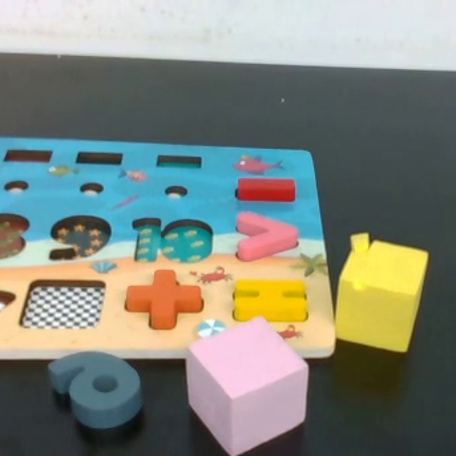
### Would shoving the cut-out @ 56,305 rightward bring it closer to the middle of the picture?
yes

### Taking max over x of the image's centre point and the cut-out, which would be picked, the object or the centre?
the centre

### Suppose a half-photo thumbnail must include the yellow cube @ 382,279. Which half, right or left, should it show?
right

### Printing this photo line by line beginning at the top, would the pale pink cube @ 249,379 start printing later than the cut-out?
yes

